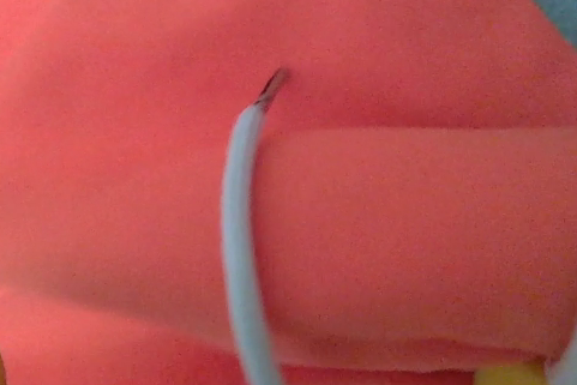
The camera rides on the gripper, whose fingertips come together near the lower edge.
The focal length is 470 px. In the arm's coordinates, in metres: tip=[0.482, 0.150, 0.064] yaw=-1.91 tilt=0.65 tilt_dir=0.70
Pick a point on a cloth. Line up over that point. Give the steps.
Cloth: at (390, 230)
Going straight down, the gripper lands at: (240, 366)
Error right in the picture ≈ 0.026 m
Error up in the picture ≈ 0.031 m
Picture right, in the arm's axes = (cos(yaw), sin(yaw)) = (cos(-1.91), sin(-1.91)) = (-0.333, -0.943)
Picture up, in the arm's axes = (-sin(yaw), cos(yaw)) = (0.943, -0.333)
Move = error right * picture right + error up * picture up = 0.026 * (-0.333, -0.943) + 0.031 * (0.943, -0.333) = (0.021, -0.035) m
Target = tip + move = (0.482, 0.150) + (0.021, -0.035) = (0.503, 0.115) m
Distance to move = sqrt(0.021^2 + (-0.035)^2) = 0.041 m
Lined up before moving (within 0.02 m)? 0.041 >= 0.02, so no
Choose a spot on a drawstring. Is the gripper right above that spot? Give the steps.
Drawstring: at (252, 302)
Going straight down, the gripper lands at: (240, 366)
Error right in the picture ≈ 0.005 m
Error up in the picture ≈ 0.016 m
Picture right, in the arm's axes = (cos(yaw), sin(yaw)) = (cos(-1.91), sin(-1.91)) = (-0.333, -0.943)
Picture up, in the arm's axes = (-sin(yaw), cos(yaw)) = (0.943, -0.333)
Move = error right * picture right + error up * picture up = 0.005 * (-0.333, -0.943) + 0.016 * (0.943, -0.333) = (0.013, -0.010) m
Target = tip + move = (0.482, 0.150) + (0.013, -0.010) = (0.495, 0.140) m
Distance to move = sqrt(0.013^2 + (-0.010)^2) = 0.016 m
Lined up (within 0.02 m)? 0.016 < 0.02, so yes
